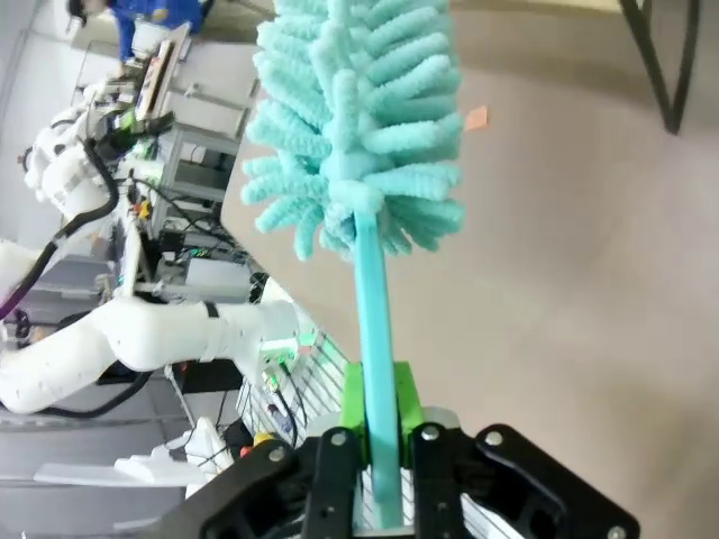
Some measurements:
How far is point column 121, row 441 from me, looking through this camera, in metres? 3.03 meters
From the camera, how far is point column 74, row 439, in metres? 2.74 meters
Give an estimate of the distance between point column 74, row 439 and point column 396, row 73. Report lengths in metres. 3.94 meters
